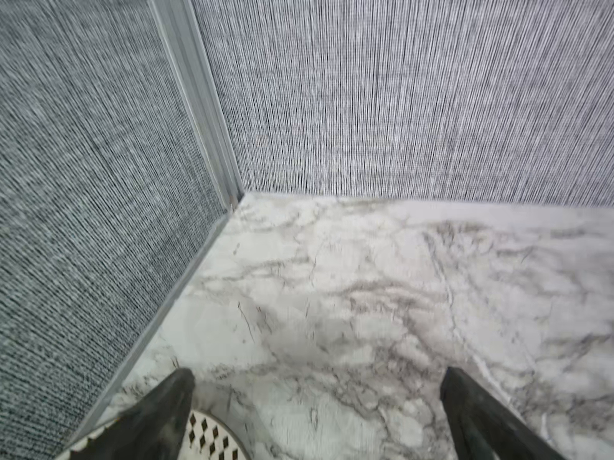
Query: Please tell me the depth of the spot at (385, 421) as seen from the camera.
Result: 226 mm
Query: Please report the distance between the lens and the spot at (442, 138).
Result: 442 mm
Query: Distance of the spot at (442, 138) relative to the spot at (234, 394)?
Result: 470 mm
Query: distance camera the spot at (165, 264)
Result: 410 mm
